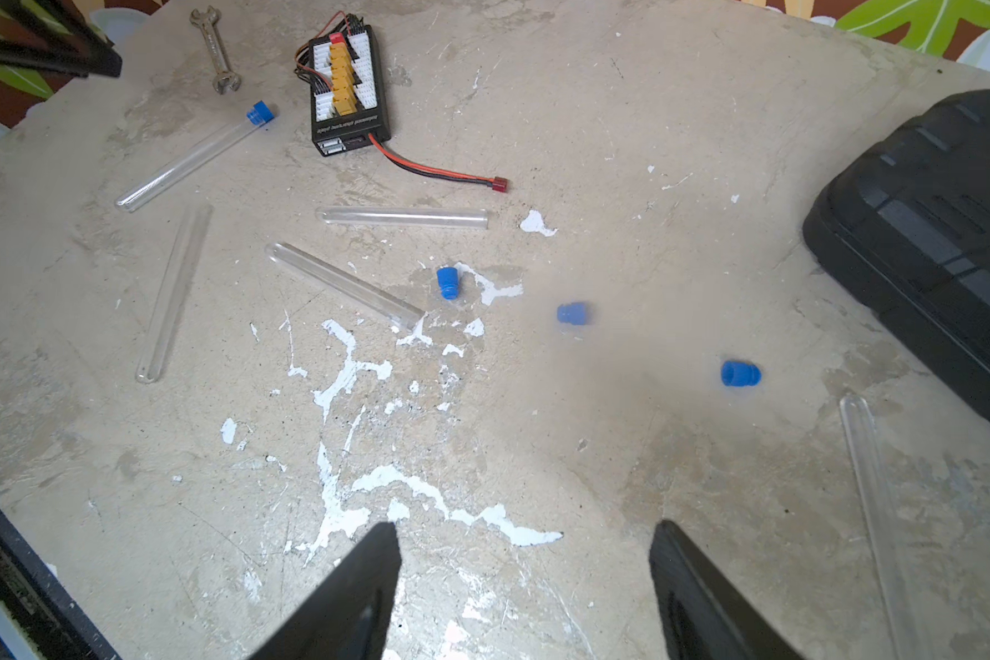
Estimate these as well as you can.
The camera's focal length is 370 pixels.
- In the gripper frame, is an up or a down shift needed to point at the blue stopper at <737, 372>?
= down
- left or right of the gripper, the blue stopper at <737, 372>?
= right
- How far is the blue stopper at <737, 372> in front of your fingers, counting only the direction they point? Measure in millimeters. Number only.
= 146
